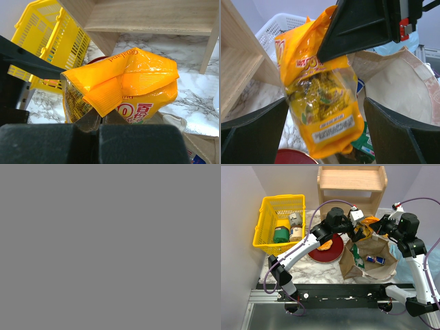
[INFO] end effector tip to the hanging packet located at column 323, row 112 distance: 18 mm.
